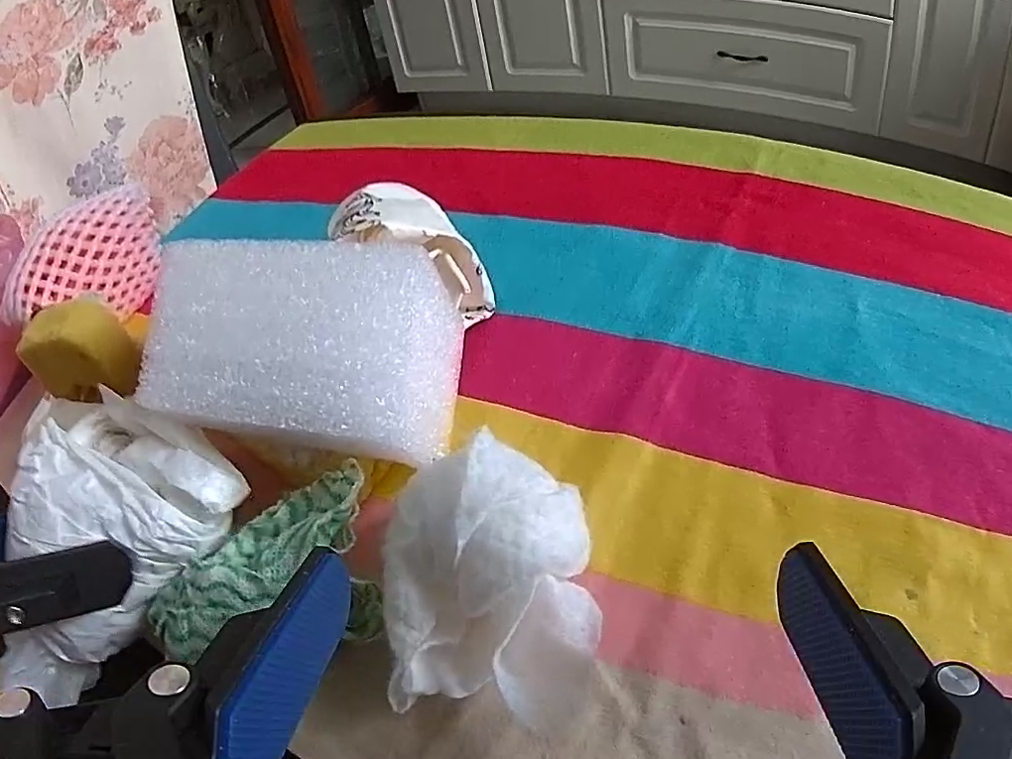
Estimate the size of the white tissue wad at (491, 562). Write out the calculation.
True size ≈ 5.6 cm
Opposite edges: (487, 430), (495, 681)
Size in pixels = √((495 - 487)² + (681 - 430)²) = 251 px
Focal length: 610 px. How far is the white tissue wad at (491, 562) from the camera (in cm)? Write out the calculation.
Depth = focal length × true size / size in pixels = 610 × 5.6 / 251 = 13.6 cm
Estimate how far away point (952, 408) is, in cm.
18.3
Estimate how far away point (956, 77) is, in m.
1.08
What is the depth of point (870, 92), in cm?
123.0
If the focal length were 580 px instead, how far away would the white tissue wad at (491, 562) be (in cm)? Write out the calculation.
Depth = focal length × true size / size in pixels = 580 × 5.6 / 251 = 12.9 cm
